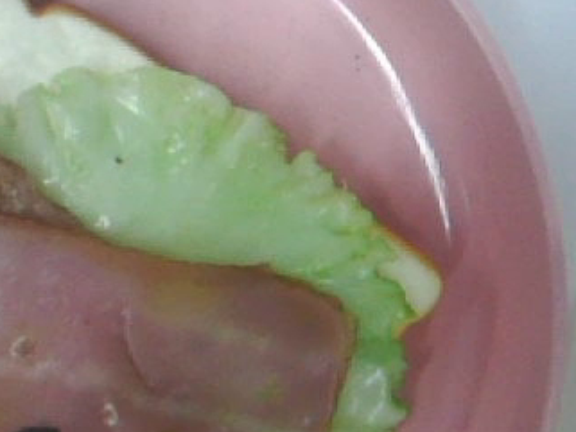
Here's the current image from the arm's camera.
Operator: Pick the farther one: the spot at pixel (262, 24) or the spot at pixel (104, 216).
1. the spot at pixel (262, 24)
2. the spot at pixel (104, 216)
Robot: 1.
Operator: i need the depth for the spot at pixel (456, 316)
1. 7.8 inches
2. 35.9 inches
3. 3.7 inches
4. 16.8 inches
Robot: 1.
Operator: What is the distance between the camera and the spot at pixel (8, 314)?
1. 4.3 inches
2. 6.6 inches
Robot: 2.
